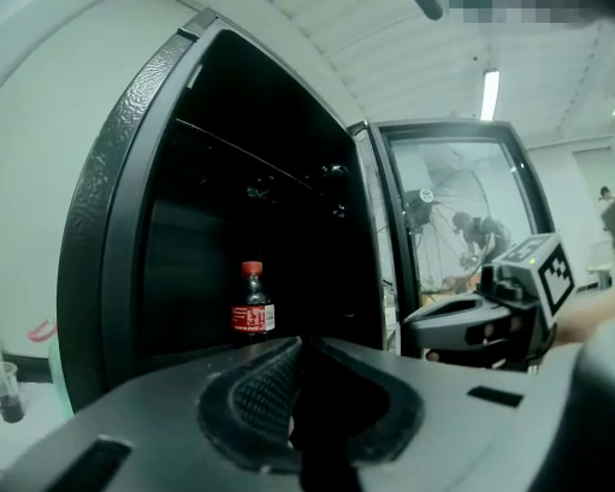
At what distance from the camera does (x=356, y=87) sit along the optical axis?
175.4cm

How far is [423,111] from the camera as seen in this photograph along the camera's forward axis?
1993mm

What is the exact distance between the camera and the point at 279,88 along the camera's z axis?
21.8cm

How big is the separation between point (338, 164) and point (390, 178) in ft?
0.362

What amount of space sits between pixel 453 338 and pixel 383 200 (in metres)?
0.242

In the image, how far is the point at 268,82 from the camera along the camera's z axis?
0.205 m

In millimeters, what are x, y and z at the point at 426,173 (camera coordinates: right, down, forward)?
(255, -154, 336)

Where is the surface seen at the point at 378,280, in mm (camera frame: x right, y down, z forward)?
(119, 58, 291)

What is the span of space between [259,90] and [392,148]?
280 mm

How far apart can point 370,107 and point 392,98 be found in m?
0.331

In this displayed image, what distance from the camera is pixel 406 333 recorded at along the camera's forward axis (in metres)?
0.150

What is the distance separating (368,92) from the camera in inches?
71.26

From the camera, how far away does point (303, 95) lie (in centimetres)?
24.0

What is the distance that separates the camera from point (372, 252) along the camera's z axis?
303mm

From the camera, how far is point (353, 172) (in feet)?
1.139

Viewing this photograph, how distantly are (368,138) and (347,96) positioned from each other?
2218 mm

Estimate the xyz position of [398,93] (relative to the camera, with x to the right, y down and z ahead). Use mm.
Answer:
(1186, -1947, 1778)
